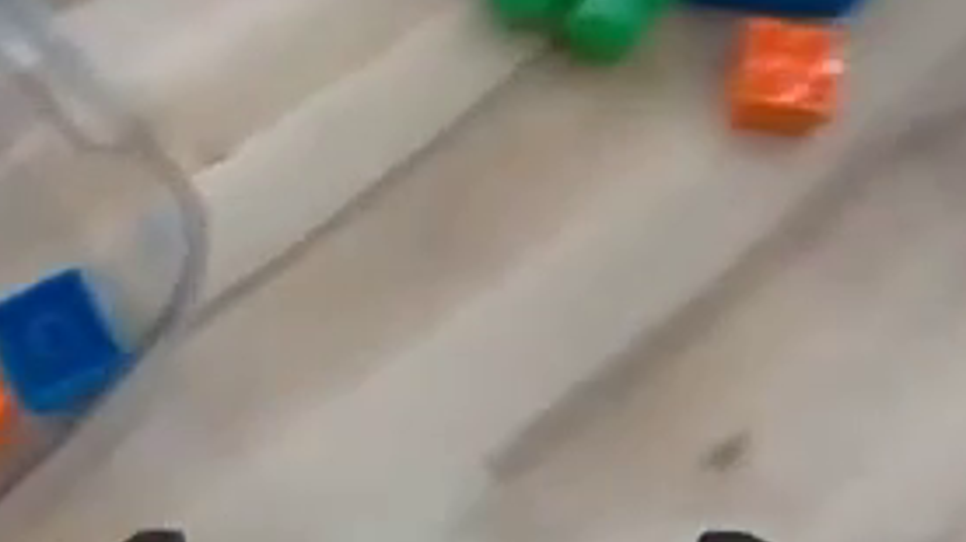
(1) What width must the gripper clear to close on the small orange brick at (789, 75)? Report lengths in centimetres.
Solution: Approximately 3.7 centimetres
